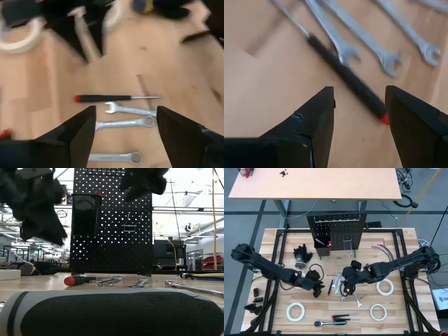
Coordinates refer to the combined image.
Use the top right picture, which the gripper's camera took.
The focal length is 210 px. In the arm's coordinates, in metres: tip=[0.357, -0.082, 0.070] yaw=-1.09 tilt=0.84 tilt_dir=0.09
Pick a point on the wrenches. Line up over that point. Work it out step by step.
Wrenches: at (351, 24)
Going straight down, the gripper lands at: (317, 116)
Gap right in the picture ≈ 0.031 m
Gap up in the picture ≈ 0.097 m
Picture right, in the arm's axes = (cos(yaw), sin(yaw)) = (cos(-1.09), sin(-1.09)) = (0.462, -0.887)
Picture up, in the arm's axes = (-sin(yaw), cos(yaw)) = (0.887, 0.462)
Move = gap right × picture right + gap up × picture up = 0.031 × (0.462, -0.887) + 0.097 × (0.887, 0.462) = (0.100, 0.017) m
New position = tip + move = (0.357, -0.082) + (0.100, 0.017) = (0.457, -0.065) m
Distance to move = √(0.100² + 0.017²) = 0.101 m
Already lined up (within 0.02 m)? 0.101 ≥ 0.02, so no
